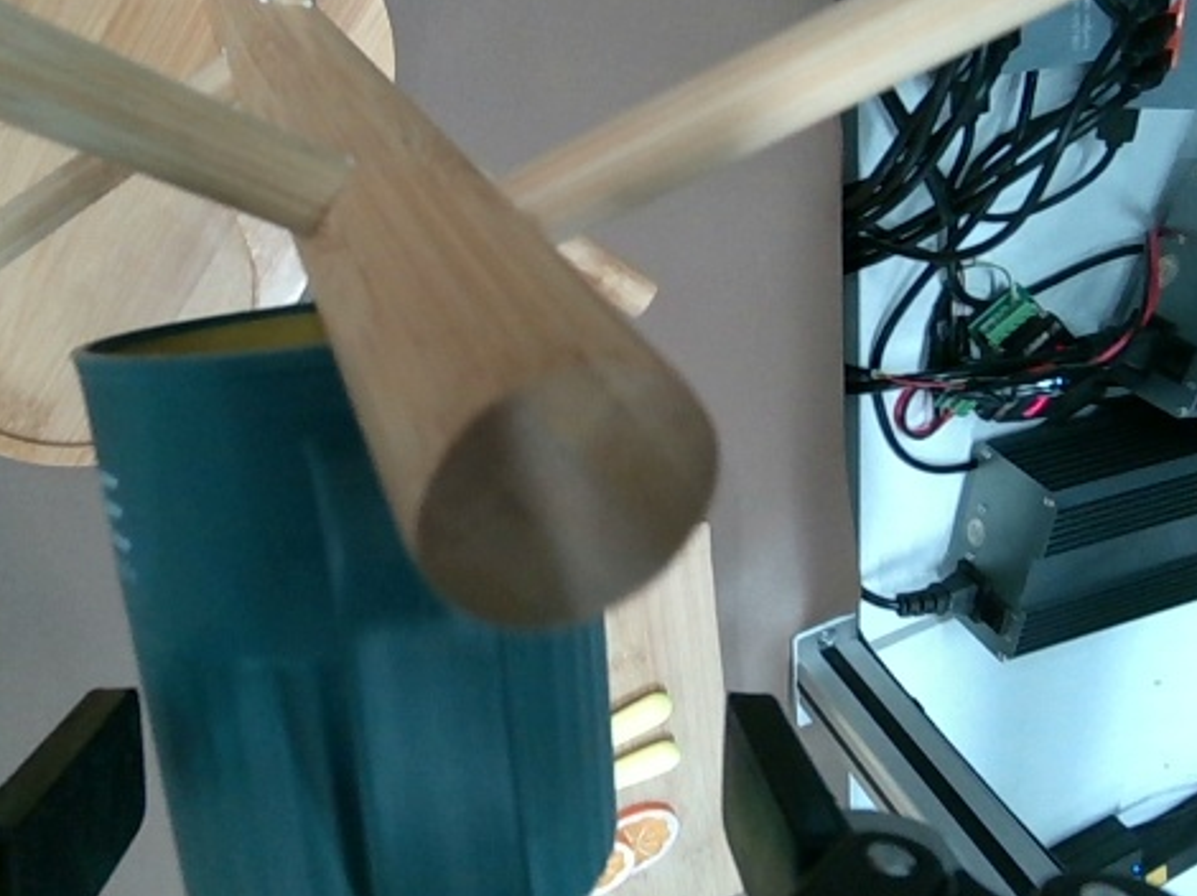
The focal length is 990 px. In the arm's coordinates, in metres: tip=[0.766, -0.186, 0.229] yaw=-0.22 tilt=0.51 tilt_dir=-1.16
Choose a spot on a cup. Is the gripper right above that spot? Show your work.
Cup: pixel (362, 673)
Where the gripper would land: (265, 274)
Error right in the picture ≈ -0.015 m, after correcting for the viewing angle (in raw pixels, the point is right of the landing spot)
Error up in the picture ≈ 0.057 m, after correcting for the viewing angle (in raw pixels, the point is below the landing spot)
Picture right, in the arm's axes = (cos(yaw), sin(yaw)) = (cos(-0.22), sin(-0.22)) = (0.976, -0.218)
Picture up, in the arm's axes = (-sin(yaw), cos(yaw)) = (0.218, 0.976)
Move = error right × picture right + error up × picture up = -0.015 × (0.976, -0.218) + 0.057 × (0.218, 0.976) = (-0.002, 0.059) m
New position = tip + move = (0.766, -0.186) + (-0.002, 0.059) = (0.764, -0.127) m
Distance to move = √((-0.002)² + 0.059²) = 0.059 m
Lined up (within 0.02 m)? 0.059 ≥ 0.02, so no
